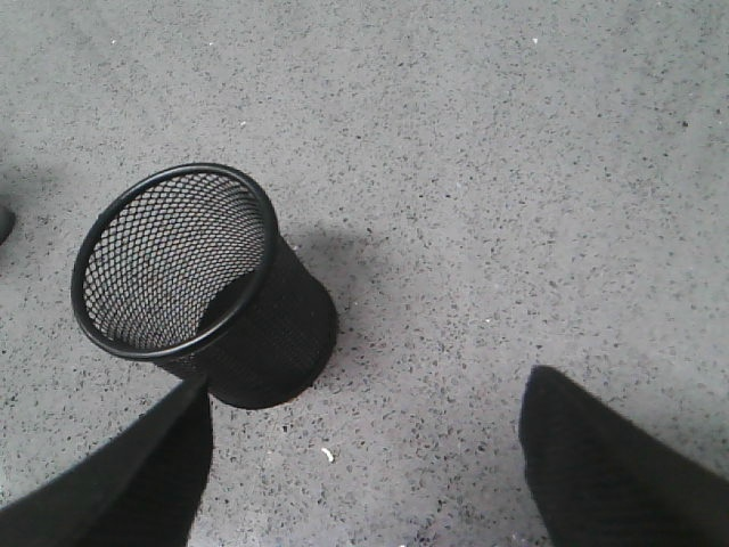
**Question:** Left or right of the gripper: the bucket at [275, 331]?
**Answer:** left

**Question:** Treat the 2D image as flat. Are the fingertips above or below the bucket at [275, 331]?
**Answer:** below

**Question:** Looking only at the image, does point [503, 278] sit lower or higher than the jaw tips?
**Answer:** higher

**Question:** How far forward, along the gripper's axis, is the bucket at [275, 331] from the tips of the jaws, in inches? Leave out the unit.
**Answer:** 4

